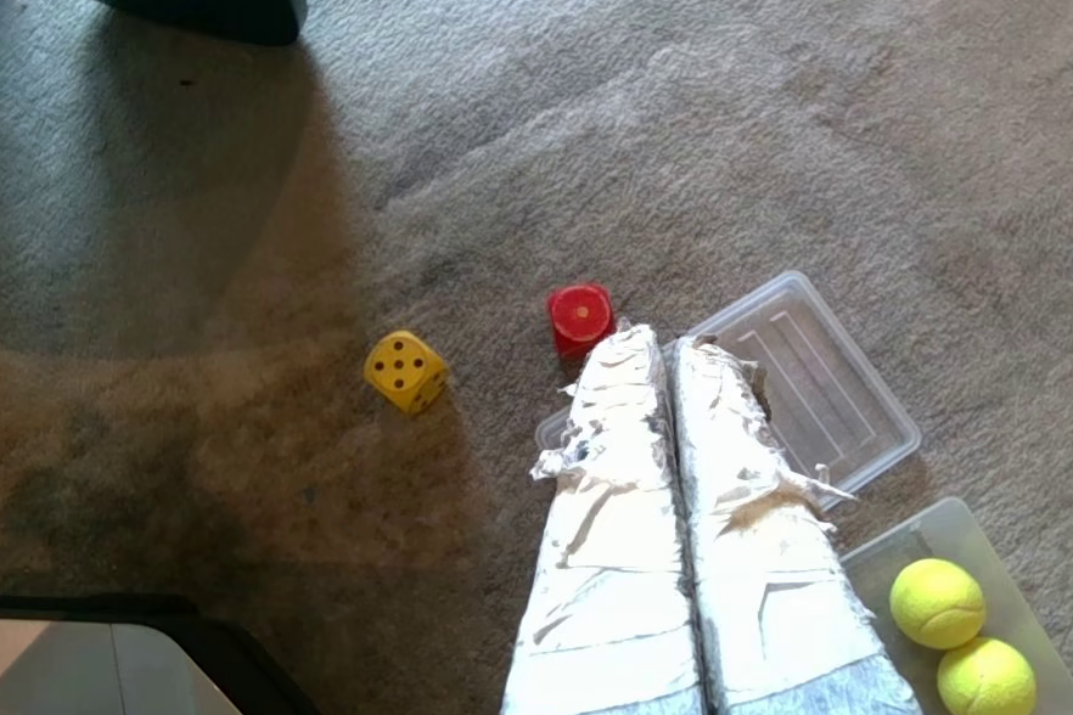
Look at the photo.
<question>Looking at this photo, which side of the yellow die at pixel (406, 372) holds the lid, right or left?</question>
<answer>Right</answer>
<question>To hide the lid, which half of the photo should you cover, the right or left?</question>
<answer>Right</answer>
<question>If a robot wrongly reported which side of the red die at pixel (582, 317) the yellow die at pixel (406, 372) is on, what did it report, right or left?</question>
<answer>Right</answer>
